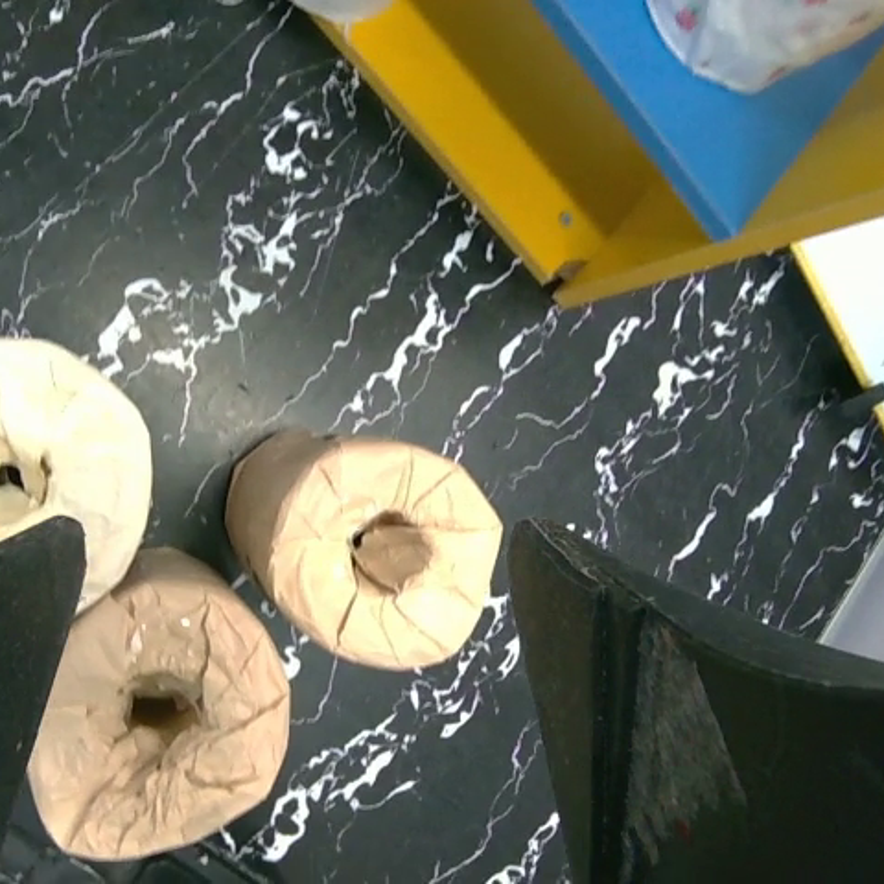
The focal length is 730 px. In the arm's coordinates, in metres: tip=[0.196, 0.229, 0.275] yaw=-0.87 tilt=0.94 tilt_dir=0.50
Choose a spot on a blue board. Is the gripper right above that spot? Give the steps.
Blue board: at (724, 146)
Spot straight below the gripper: (179, 494)
Offset right in the image ≈ 0.233 m
Offset up in the image ≈ 0.165 m
Image right, in the arm's axes = (cos(yaw), sin(yaw)) = (cos(-0.87), sin(-0.87)) = (0.645, -0.764)
Image up, in the arm's axes = (-sin(yaw), cos(yaw)) = (0.764, 0.645)
Move = offset right · image right + offset up · image up = 0.233 · (0.645, -0.764) + 0.165 · (0.764, 0.645) = (0.276, -0.072) m
New position = tip + move = (0.196, 0.229) + (0.276, -0.072) = (0.472, 0.157) m
Length of the move = √(0.276² + (-0.072)²) = 0.285 m
Lined up (within 0.02 m)? 0.285 ≥ 0.02, so no
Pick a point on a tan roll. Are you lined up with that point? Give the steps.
Tan roll: at (310, 496)
Spot straight below the gripper: (179, 494)
Offset right in the image ≈ 0.043 m
Offset up in the image ≈ 0.003 m
Image right, in the arm's axes = (cos(yaw), sin(yaw)) = (cos(-0.87), sin(-0.87)) = (0.645, -0.764)
Image up, in the arm's axes = (-sin(yaw), cos(yaw)) = (0.764, 0.645)
Move = offset right · image right + offset up · image up = 0.043 · (0.645, -0.764) + 0.003 · (0.764, 0.645) = (0.030, -0.031) m
New position = tip + move = (0.196, 0.229) + (0.030, -0.031) = (0.226, 0.198) m
Length of the move = √(0.030² + (-0.031)²) = 0.043 m
Lined up (within 0.02 m)? 0.043 ≥ 0.02, so no
